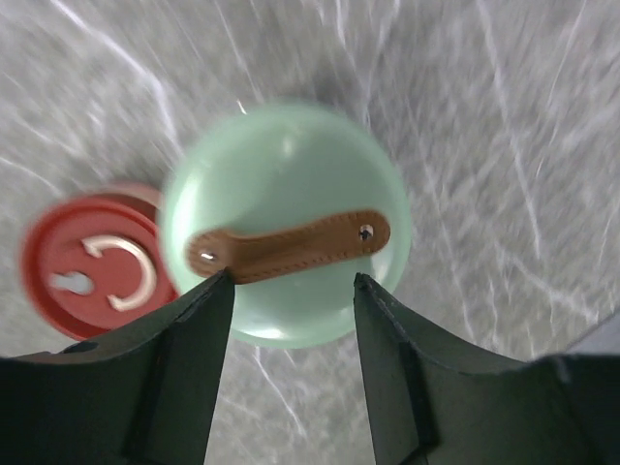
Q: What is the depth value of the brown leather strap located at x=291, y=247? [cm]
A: Roughly 14.8 centimetres.
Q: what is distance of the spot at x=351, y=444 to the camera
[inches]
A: About 16.0 inches from the camera.
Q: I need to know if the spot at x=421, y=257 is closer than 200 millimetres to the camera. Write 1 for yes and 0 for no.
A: 0
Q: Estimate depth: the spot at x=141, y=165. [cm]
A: I'd estimate 30.7 centimetres.
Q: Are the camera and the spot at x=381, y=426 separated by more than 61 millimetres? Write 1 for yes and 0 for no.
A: 1
